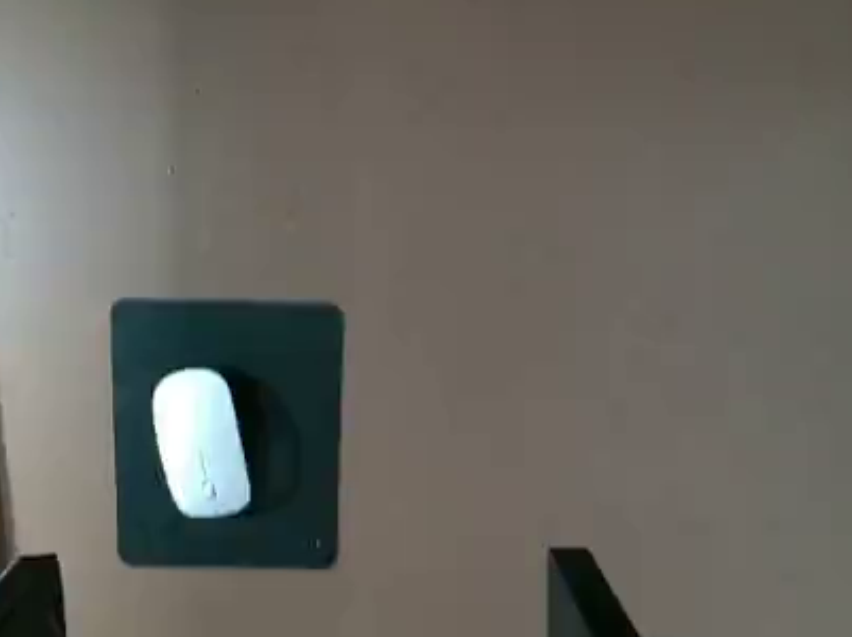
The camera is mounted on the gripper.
Along where the gripper points, the separation between its tips and the white mouse is 40.1 cm.
Centering the tool tip on the white mouse calls for a sideways translation of 10.1 cm left.
